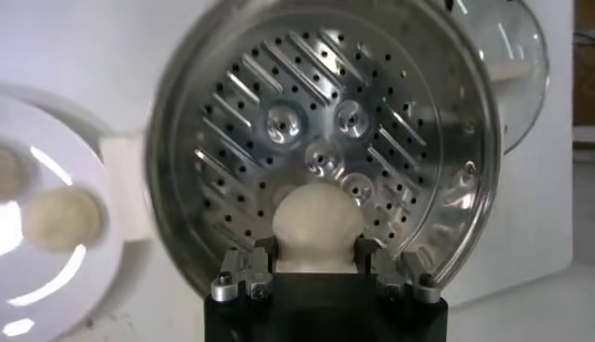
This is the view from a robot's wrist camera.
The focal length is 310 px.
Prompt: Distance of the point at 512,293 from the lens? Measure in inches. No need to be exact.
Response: 22 inches

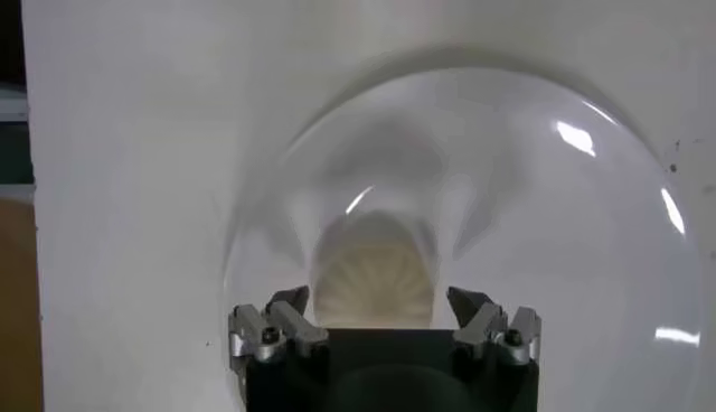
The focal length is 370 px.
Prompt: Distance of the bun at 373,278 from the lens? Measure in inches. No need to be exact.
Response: 10 inches

